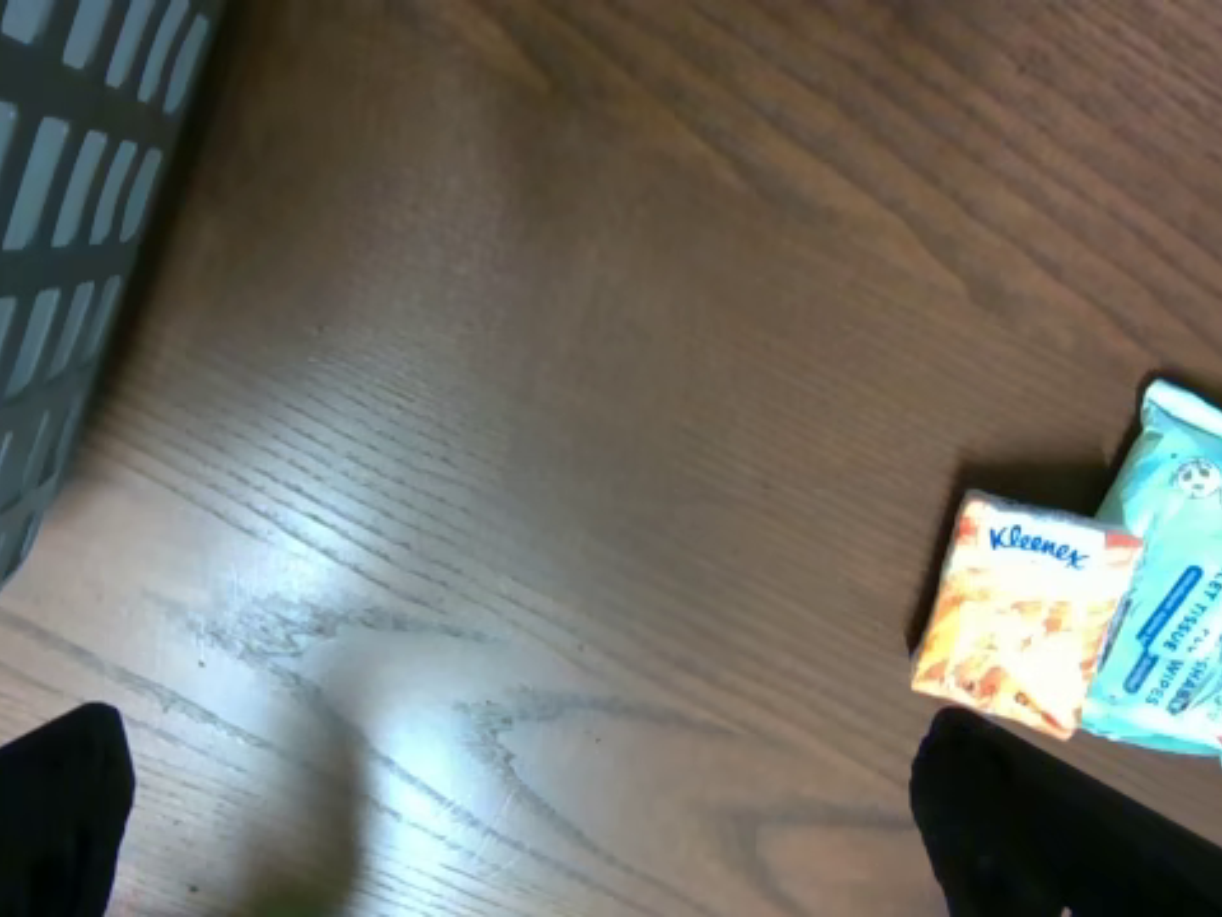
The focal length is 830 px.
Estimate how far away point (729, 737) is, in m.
0.325
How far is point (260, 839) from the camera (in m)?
0.329
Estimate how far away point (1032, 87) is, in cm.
27.4
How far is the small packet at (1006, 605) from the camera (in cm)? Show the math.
True size: about 5.8 cm
Edges: (941, 585), (1103, 637)
Size in pixels = sqrt((1103 - 941)^2 + (637 - 585)^2) = 170 px
Distance = focal length * true size / size in pixels = 830 * 5.8 / 170 = 28.3 cm
